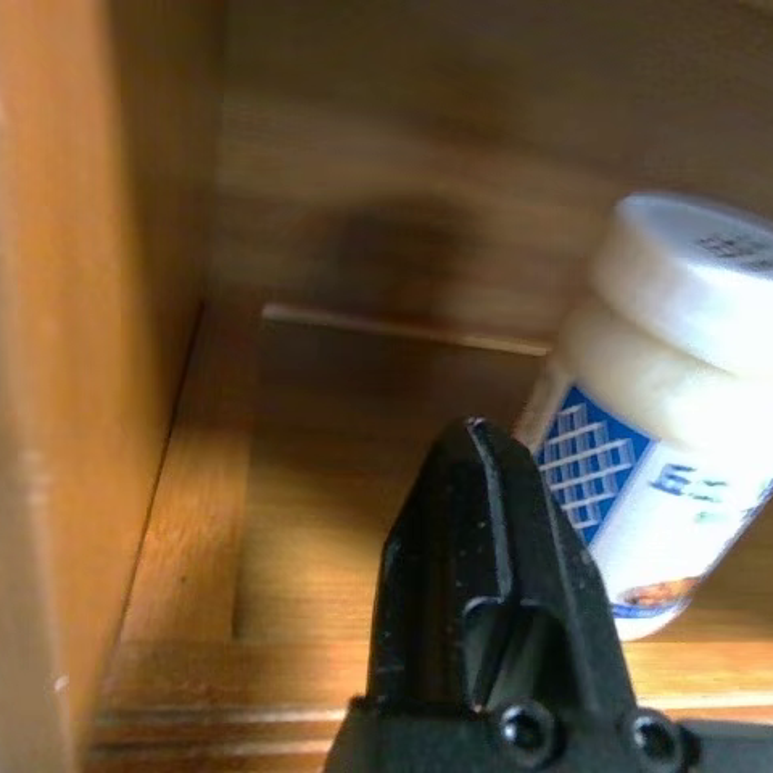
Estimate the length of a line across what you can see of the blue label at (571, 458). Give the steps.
Physical span: about 2.1 cm
Opposite edges: (543, 442), (621, 488)
Apparent span = sqrt((621 - 543)^2 + (488 - 442)^2) = 91 px
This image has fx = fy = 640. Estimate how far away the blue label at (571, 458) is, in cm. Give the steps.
Depth = focal length * physical span / apparent span = 640 * 2.1 / 91 = 14.8 cm
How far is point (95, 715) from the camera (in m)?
0.102
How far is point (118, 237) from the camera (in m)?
0.091
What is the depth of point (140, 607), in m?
0.124
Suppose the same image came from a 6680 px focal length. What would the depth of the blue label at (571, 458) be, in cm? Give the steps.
Depth = focal length * physical span / apparent span = 6680 * 2.1 / 91 = 154.2 cm
